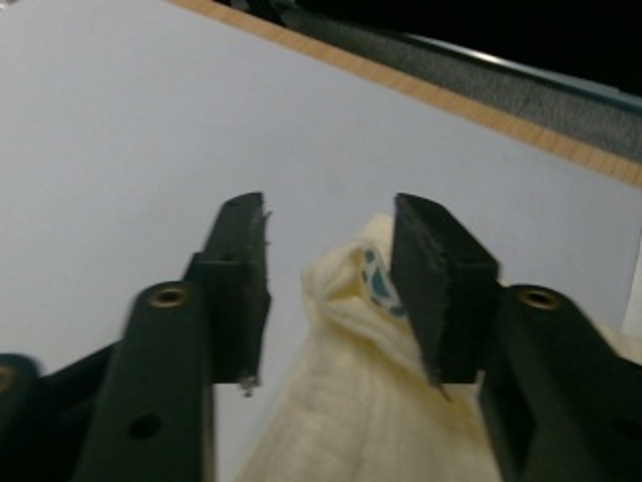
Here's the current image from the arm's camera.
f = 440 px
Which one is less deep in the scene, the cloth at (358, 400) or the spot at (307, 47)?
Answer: Of the cloth at (358, 400) and the spot at (307, 47), the one in front from the camera's view is the cloth at (358, 400).
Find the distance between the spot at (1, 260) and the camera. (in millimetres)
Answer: The spot at (1, 260) has a depth from the camera of 171 millimetres.
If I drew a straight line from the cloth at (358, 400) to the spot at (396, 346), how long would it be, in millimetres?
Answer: The real-world distance between the cloth at (358, 400) and the spot at (396, 346) is approximately 22 millimetres.
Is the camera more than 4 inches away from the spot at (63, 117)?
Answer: yep
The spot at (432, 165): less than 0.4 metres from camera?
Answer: yep
